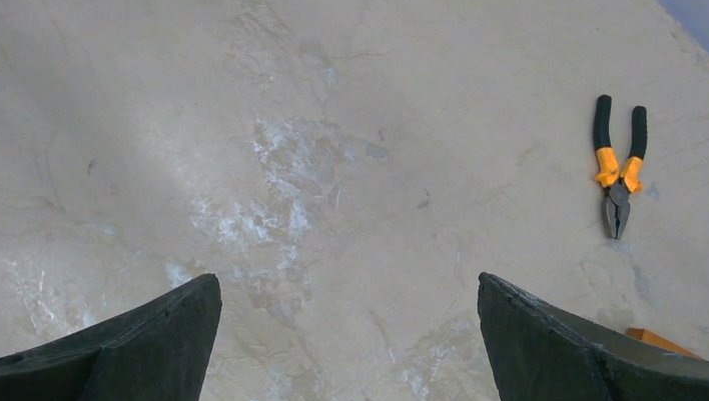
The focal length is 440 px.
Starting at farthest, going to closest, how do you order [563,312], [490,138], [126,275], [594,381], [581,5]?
[581,5], [490,138], [126,275], [563,312], [594,381]

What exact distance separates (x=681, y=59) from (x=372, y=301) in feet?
1.392

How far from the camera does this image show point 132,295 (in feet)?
1.057

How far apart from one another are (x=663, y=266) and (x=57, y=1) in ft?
1.928

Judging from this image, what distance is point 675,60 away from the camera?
462mm

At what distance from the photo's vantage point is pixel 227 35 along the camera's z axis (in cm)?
38.5

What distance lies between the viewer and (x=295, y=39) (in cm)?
39.4

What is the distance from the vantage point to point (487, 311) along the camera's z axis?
137 mm

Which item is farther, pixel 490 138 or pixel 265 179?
pixel 490 138

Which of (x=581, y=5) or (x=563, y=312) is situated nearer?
(x=563, y=312)

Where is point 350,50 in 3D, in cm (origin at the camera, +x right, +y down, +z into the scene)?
(-0.3, -13.7, 40.1)

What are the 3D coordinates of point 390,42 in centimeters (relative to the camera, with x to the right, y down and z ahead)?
(3.3, -14.8, 41.0)

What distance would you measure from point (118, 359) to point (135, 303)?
10.69 inches

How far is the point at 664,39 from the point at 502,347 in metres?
0.499

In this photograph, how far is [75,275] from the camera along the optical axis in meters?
0.319

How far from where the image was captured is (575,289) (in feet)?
1.248

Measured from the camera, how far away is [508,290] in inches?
4.82

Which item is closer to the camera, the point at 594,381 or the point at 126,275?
the point at 594,381

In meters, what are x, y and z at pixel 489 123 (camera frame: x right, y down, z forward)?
(0.125, -0.072, 0.406)

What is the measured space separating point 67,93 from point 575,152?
0.449 metres

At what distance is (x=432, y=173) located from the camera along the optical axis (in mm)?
385

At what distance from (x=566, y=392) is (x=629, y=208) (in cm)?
37.5

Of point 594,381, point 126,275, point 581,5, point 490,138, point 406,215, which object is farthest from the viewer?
point 581,5
